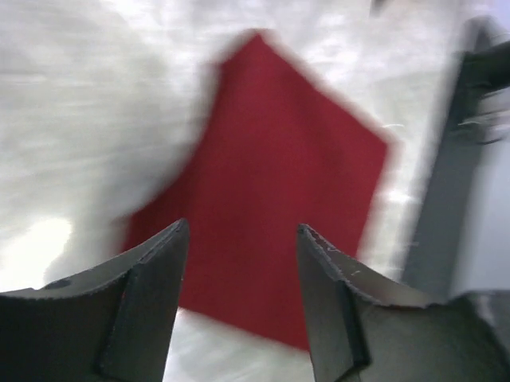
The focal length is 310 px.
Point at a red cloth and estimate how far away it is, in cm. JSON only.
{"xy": [282, 159], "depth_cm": 30.9}
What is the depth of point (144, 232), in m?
0.248
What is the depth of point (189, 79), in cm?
27.5
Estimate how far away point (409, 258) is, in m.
0.391
